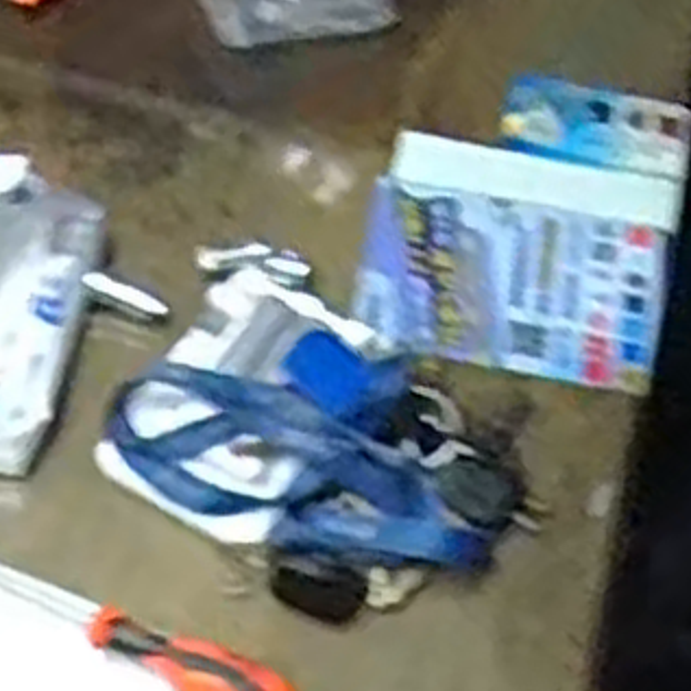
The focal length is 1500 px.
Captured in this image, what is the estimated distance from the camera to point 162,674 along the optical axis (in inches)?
23.00

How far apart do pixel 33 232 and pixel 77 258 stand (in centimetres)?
2.3

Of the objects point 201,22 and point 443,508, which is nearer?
point 443,508

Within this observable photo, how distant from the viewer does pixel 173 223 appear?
0.71 meters

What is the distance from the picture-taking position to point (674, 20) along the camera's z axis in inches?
32.40

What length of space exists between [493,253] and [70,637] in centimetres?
27.5

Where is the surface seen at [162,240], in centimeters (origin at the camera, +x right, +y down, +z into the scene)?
(-8.7, -4.9, 70.6)

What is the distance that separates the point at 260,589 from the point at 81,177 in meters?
0.23

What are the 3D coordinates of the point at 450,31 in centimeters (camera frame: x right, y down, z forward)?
(5.6, -16.8, 80.7)

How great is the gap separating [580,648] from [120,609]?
188mm

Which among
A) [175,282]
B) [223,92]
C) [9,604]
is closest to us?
[9,604]

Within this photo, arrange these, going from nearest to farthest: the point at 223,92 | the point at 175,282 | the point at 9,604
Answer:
the point at 9,604 → the point at 175,282 → the point at 223,92

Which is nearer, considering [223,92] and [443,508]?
[443,508]

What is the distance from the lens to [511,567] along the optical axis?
0.63 m

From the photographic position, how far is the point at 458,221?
73.3 centimetres

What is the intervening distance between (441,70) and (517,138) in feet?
0.20

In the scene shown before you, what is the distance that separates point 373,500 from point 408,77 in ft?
0.87

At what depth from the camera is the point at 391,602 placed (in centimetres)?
61.8

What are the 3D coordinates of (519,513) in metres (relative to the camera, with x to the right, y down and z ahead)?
(0.073, 0.071, 0.638)

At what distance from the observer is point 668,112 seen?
783 millimetres

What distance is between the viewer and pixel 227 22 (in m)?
0.77

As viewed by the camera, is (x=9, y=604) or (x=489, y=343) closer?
(x=9, y=604)

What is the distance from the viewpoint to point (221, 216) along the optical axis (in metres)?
0.72
